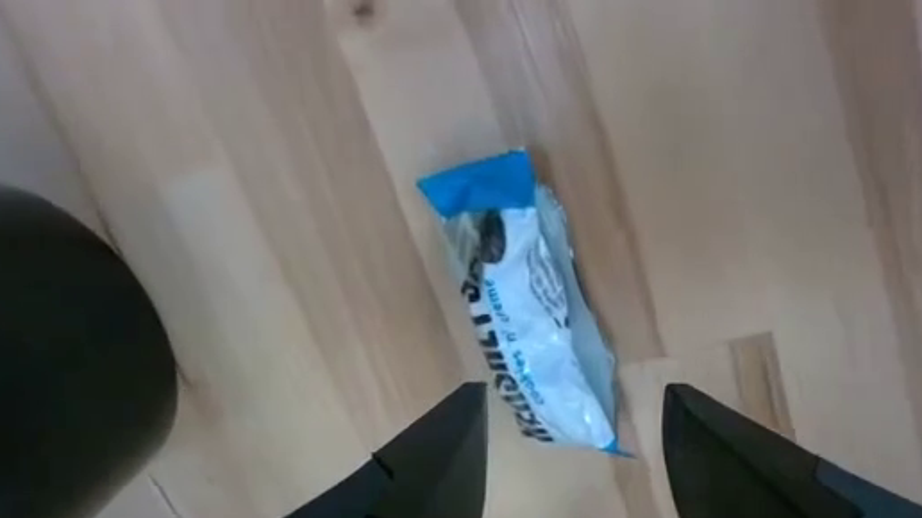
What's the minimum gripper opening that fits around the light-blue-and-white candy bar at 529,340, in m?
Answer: 0.030m
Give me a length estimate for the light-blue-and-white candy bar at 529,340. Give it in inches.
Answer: 3.1in
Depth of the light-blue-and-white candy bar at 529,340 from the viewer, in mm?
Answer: 148mm
